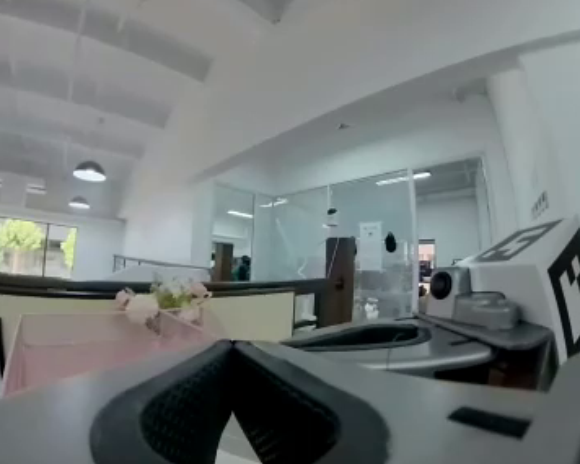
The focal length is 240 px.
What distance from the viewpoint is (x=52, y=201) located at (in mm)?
4018

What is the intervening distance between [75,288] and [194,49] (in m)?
3.386

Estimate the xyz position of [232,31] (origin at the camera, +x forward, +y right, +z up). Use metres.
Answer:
(2.356, -0.574, 2.392)

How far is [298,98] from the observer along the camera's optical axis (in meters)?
1.937

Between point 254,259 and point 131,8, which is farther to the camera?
point 254,259

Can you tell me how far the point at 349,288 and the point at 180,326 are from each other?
1438 mm

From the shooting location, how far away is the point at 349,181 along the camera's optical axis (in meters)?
3.725

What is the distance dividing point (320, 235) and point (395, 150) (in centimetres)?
168.0

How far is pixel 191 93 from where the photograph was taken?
3.320 metres

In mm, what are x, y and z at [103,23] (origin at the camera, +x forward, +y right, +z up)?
(1792, -2067, 2523)

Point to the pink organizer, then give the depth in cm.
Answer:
(61,352), 23.3 cm

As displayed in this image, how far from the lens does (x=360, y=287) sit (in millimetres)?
3436

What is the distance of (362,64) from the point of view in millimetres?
1538

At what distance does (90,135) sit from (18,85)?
5.586 feet

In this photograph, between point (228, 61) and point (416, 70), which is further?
point (228, 61)

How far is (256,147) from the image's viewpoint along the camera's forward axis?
7.715ft

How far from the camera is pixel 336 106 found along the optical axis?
1.687 meters

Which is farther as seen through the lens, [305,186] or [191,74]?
[305,186]
